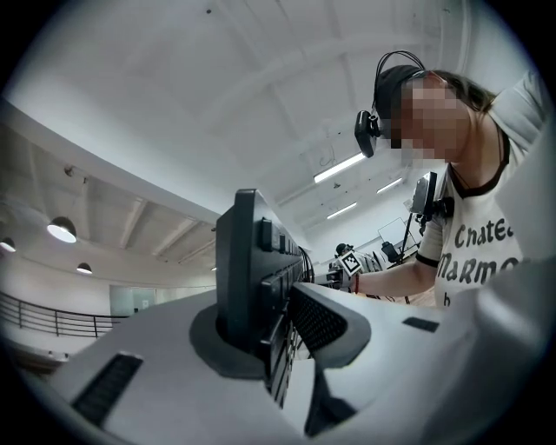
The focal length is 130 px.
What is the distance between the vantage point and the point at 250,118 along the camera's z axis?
71.46 inches

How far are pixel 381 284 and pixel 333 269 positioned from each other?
157 millimetres

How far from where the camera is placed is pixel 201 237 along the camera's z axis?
4.605 m

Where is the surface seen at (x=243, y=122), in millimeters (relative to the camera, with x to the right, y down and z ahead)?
(-553, -1581, 1840)

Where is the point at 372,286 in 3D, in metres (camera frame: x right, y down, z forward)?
(0.286, 0.206, 0.314)

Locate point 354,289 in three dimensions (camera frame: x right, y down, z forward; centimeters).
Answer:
(23.6, 21.8, 33.0)

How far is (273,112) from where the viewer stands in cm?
183.0

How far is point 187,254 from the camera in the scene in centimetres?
535.5

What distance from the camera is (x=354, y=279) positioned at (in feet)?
1.086

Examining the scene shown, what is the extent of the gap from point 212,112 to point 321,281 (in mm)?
2410

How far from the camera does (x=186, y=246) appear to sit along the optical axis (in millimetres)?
4773

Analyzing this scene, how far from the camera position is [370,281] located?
1.051 ft

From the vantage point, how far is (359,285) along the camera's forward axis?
0.330 metres

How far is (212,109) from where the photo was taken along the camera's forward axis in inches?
58.10

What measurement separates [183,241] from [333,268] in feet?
18.493
